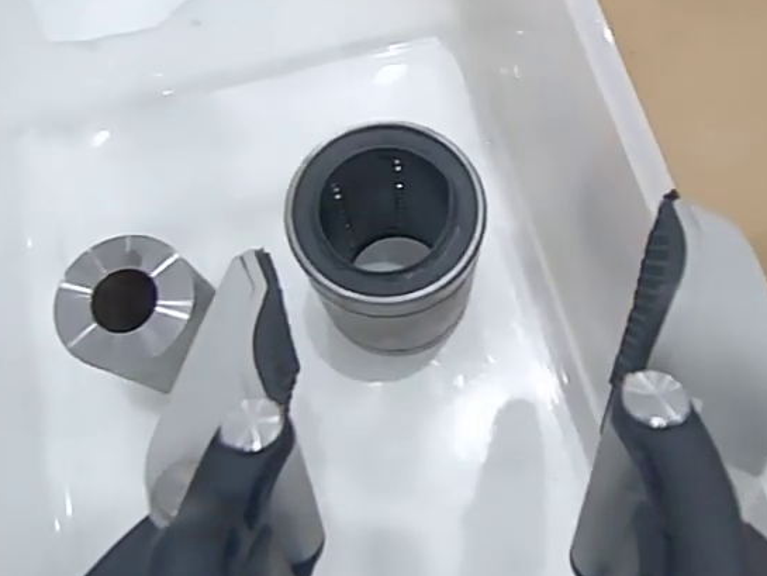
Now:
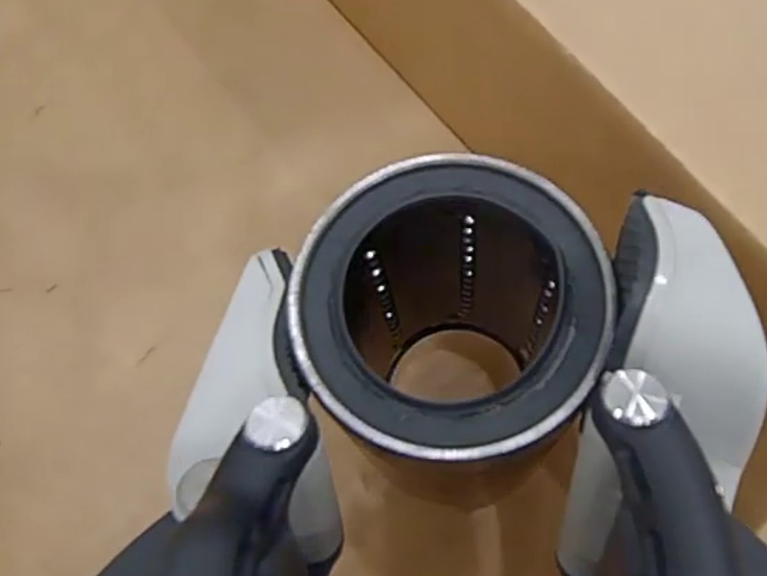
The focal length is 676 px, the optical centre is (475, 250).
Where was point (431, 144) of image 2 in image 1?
out of view
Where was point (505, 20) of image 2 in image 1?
out of view
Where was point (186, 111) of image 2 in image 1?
out of view
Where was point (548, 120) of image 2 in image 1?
out of view
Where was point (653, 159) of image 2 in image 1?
out of view
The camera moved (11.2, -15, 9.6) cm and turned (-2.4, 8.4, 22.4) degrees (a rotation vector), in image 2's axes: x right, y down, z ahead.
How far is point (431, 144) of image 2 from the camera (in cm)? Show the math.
Same point in image 1: out of view, so can't triangulate
Depth ≈ 20.8 cm
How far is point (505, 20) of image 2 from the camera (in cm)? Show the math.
Same point in image 1: out of view, so can't triangulate
Depth ≈ 15.5 cm
